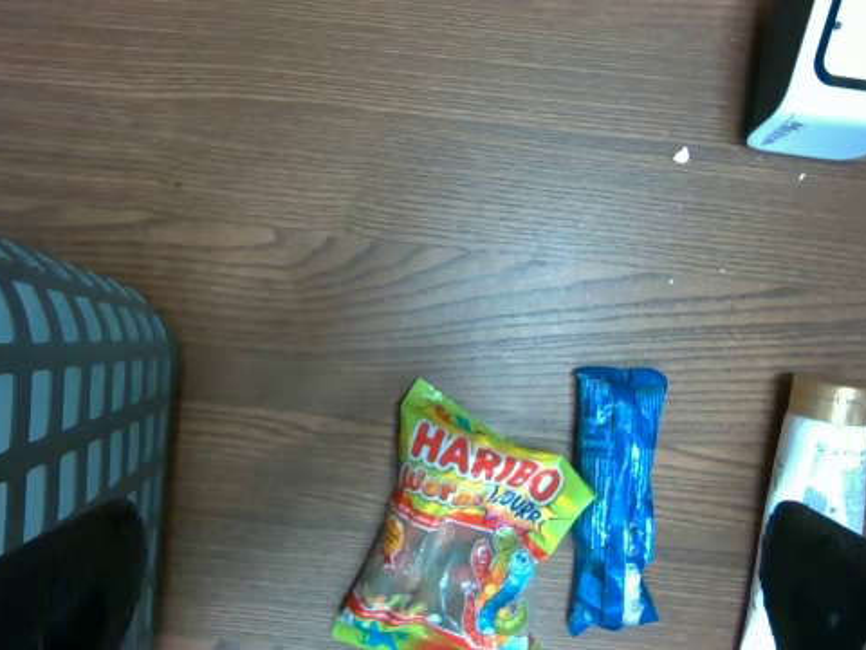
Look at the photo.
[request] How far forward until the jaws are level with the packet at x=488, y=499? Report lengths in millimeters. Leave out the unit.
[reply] 217
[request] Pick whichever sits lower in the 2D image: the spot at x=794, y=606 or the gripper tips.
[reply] the spot at x=794, y=606
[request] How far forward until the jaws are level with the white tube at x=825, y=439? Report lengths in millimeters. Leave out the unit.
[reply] 238
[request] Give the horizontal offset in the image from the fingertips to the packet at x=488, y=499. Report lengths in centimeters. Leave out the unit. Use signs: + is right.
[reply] +3
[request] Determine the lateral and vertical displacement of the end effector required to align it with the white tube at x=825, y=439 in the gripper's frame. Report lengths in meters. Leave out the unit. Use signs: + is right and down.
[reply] [+0.25, +0.16]
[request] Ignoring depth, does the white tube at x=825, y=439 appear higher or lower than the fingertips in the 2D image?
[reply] higher
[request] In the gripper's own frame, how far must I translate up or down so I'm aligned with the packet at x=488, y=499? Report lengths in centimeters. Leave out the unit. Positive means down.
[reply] +19
